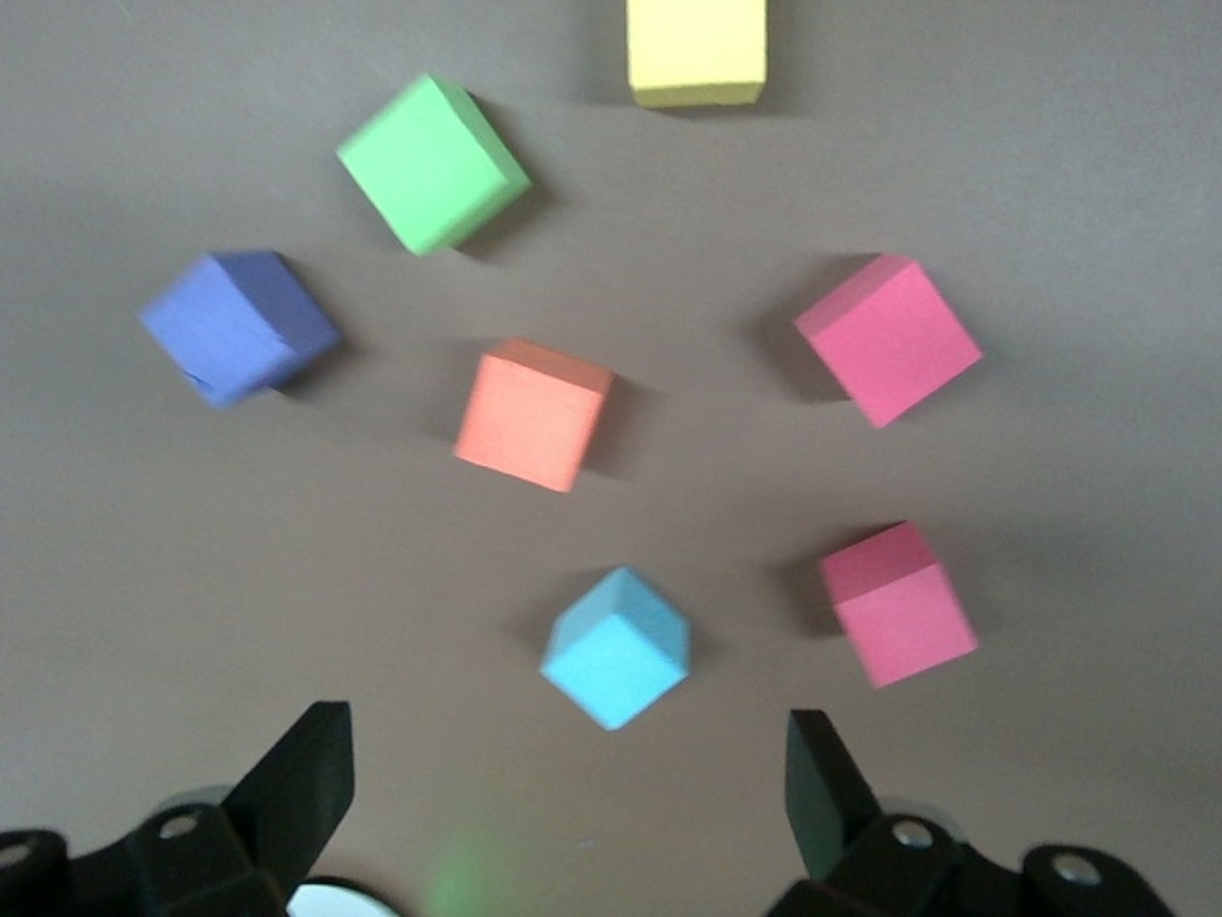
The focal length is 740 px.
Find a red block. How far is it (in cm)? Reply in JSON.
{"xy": [537, 396], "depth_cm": 38.7}
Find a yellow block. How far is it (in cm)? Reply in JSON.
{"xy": [697, 52], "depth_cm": 32.6}
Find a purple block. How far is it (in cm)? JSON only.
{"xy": [239, 323], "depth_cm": 39.0}
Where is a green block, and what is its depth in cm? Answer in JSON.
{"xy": [430, 163], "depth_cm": 35.2}
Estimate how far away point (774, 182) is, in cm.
39.7
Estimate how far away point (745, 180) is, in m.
0.398
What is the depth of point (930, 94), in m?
0.376
